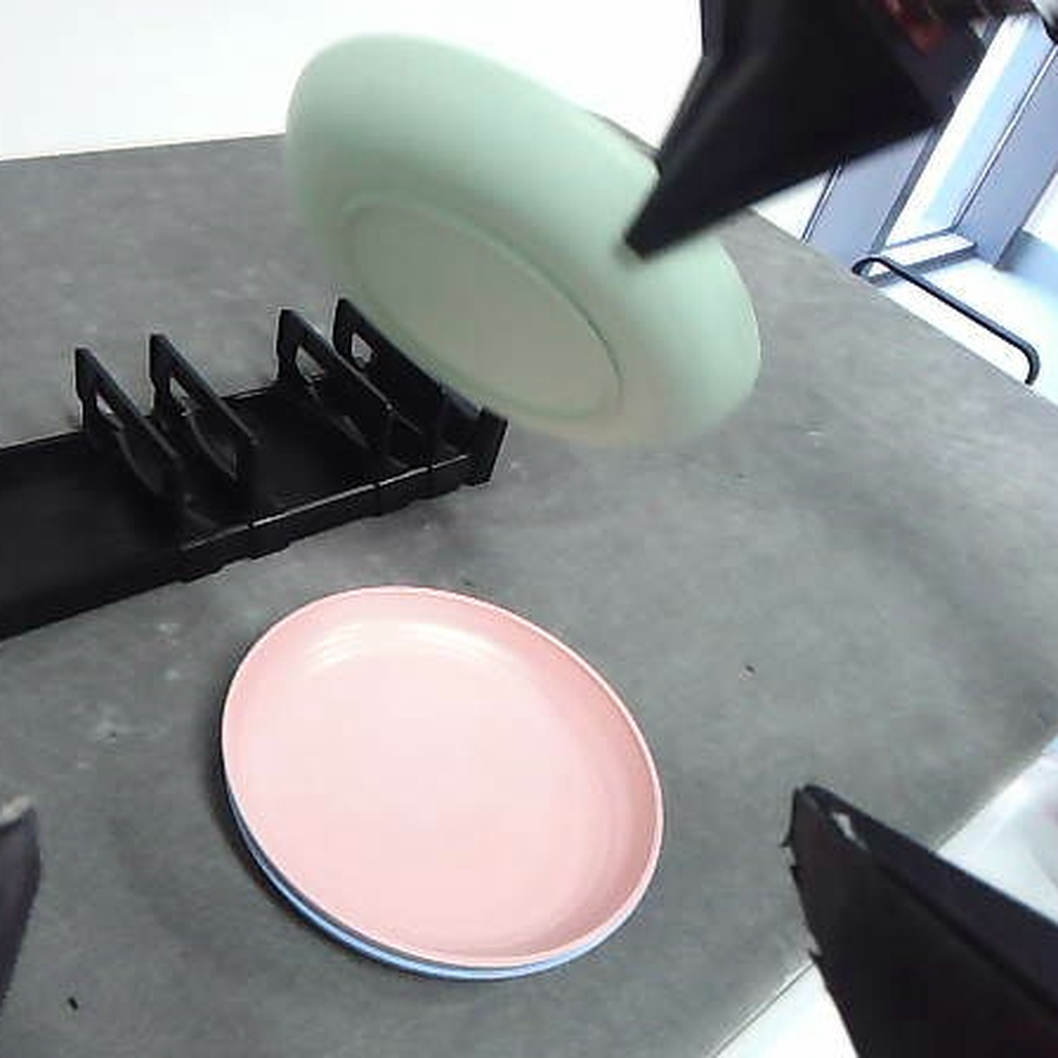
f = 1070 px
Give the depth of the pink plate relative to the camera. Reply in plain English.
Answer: The pink plate lies at roughly 500 mm from the camera.
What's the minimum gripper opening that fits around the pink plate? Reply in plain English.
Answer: The width across the pink plate works out to 200 mm.
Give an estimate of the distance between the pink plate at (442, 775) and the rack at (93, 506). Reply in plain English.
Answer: Going straight from the pink plate to the rack covers 241 mm.
